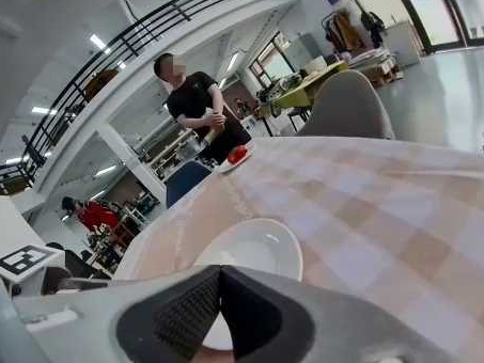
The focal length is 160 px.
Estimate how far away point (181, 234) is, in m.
0.356
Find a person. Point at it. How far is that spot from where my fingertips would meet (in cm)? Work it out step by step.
Where the fingertips would meet: at (210, 259), depth ≈ 10.7 cm
Person: at (197, 107), depth ≈ 122.9 cm
Forward = object depth − fingertip depth = 122.9 − 10.7 = 112.2 cm
Right of the fingertips ≈ -18.4 cm
Down from the fingertips ≈ -67.2 cm
Straight-line distance = √(forward² + right² + down²) = √(112.2² + (-18.4)² + (-67.2)²) = 132.1 cm
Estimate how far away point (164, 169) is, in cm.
317.8
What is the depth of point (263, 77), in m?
4.316
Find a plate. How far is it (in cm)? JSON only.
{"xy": [252, 252], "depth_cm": 17.9}
